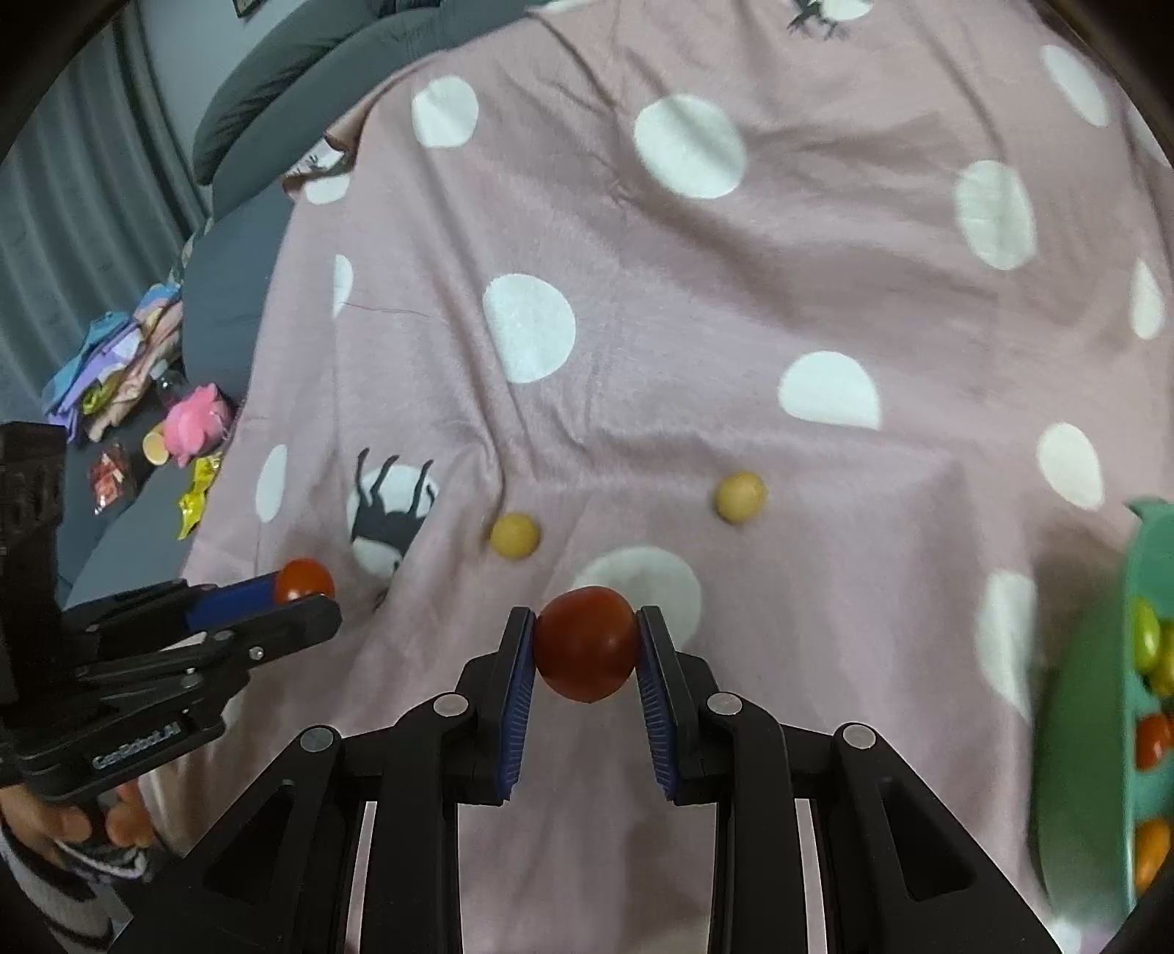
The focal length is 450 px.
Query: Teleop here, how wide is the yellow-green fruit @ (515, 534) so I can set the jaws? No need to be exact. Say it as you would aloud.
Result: three centimetres
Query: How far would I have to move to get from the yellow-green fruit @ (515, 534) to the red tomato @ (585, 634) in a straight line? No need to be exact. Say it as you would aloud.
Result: fourteen centimetres
